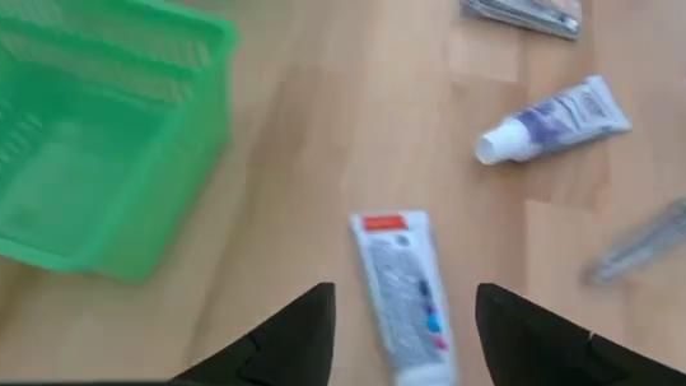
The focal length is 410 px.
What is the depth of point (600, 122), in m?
0.226
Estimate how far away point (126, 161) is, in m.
0.197
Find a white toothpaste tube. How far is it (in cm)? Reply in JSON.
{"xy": [397, 252], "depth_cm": 18.7}
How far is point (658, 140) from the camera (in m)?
0.236
